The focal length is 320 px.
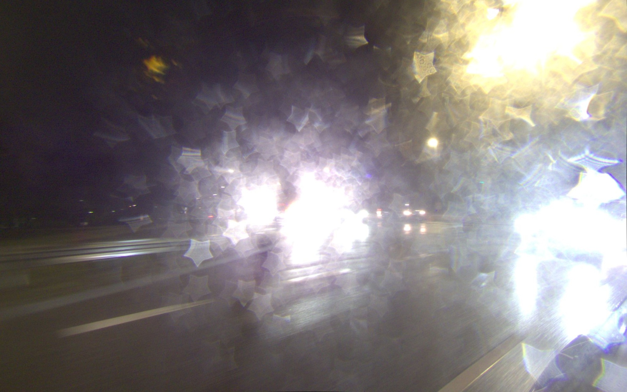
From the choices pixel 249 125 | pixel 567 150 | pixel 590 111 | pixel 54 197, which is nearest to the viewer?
pixel 249 125

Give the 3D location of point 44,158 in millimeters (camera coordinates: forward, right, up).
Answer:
(50071, -40921, 4954)

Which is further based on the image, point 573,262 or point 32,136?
point 32,136

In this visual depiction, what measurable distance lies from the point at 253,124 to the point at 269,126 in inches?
31.9

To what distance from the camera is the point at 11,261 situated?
4433 mm

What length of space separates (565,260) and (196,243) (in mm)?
9421

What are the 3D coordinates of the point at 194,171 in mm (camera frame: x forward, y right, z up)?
(74925, -26445, 4499)

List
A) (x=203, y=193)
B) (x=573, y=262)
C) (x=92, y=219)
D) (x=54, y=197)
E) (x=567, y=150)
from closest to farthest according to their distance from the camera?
(x=573, y=262)
(x=567, y=150)
(x=54, y=197)
(x=92, y=219)
(x=203, y=193)

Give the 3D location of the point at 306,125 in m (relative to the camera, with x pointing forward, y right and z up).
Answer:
(16.66, -0.16, 3.30)

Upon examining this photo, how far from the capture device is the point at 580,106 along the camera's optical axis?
151 feet

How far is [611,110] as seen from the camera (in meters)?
45.7

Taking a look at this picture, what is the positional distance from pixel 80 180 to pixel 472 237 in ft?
238

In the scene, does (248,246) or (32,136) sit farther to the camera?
(32,136)

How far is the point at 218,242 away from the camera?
344 inches

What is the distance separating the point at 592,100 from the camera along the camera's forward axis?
4592cm

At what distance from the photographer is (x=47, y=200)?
49.3 metres

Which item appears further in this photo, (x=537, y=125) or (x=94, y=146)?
(x=94, y=146)

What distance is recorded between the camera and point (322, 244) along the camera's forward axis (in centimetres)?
976

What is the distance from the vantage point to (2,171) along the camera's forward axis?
145 feet

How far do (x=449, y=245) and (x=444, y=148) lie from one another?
4053 centimetres

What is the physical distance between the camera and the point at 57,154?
2043 inches

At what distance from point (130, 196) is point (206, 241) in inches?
2626

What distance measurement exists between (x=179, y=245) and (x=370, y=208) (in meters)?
56.9
